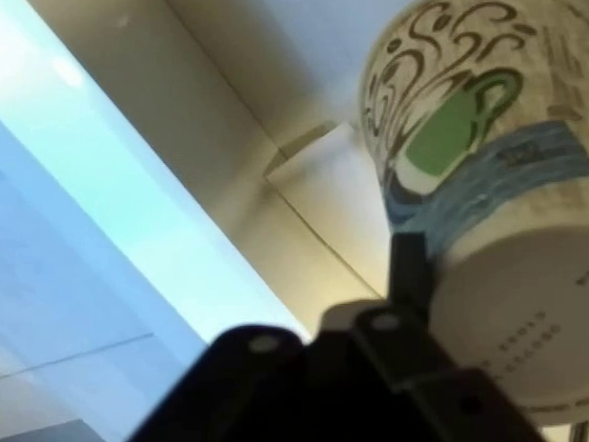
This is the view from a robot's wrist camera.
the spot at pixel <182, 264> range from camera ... 0.599m
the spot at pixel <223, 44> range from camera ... 0.577m
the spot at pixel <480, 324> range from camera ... 0.157m
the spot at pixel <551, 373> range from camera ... 0.160m
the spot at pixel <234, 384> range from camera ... 0.109m
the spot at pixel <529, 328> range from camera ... 0.156m
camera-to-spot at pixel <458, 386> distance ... 0.098m
